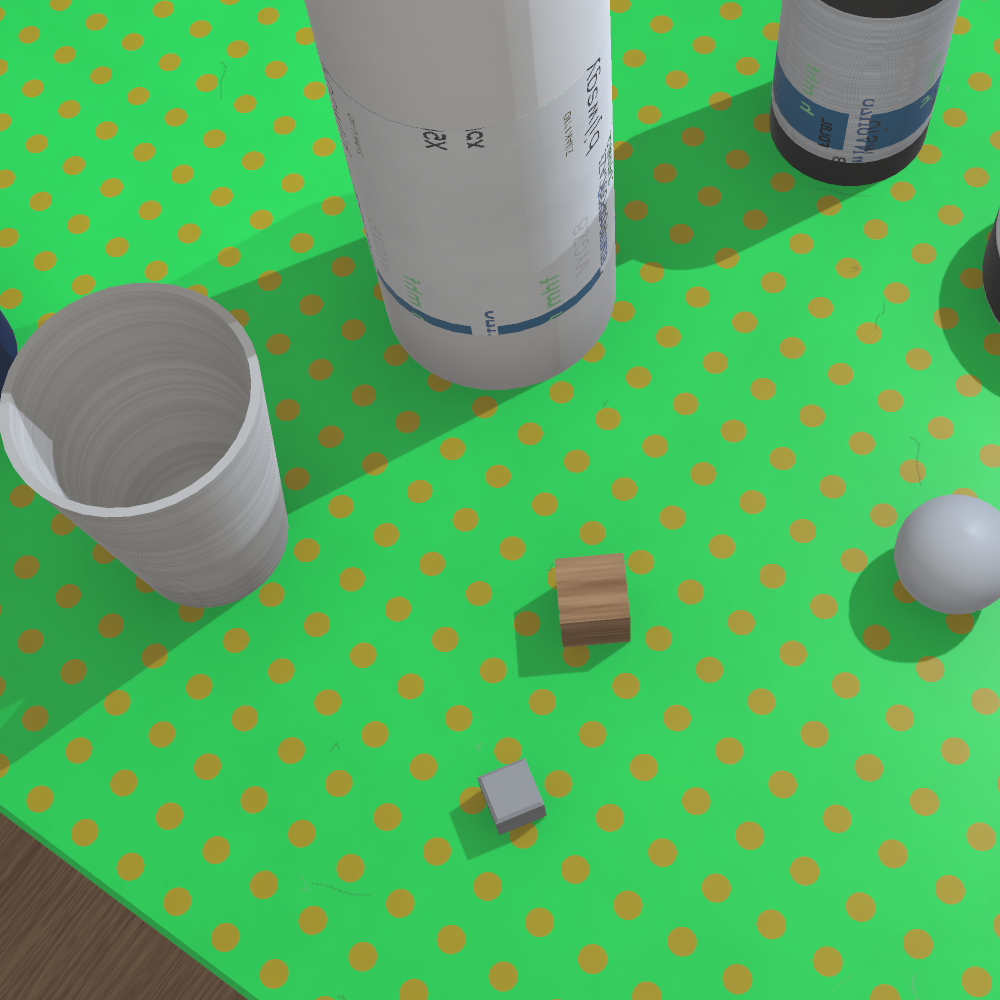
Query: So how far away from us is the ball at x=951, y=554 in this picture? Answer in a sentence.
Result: The ball at x=951, y=554 appears at a camera distance of 53.3 cm.
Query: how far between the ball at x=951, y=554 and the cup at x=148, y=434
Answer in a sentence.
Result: A straight line from the ball at x=951, y=554 to the cup at x=148, y=434 would be 27.4 cm long.
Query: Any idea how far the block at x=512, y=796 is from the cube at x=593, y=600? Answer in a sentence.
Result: The block at x=512, y=796 and the cube at x=593, y=600 sit about 7.0 cm from each other.
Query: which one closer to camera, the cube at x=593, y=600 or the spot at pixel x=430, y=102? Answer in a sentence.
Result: Between the cube at x=593, y=600 and the spot at pixel x=430, y=102, the one closer to the camera is the spot at pixel x=430, y=102.
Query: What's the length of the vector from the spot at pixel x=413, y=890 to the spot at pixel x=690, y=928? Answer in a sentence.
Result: The vector from the spot at pixel x=413, y=890 to the spot at pixel x=690, y=928 has a length of 9.0 cm.
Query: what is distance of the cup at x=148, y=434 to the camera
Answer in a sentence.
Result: The range from the camera to the cup at x=148, y=434 is 57.8 cm.
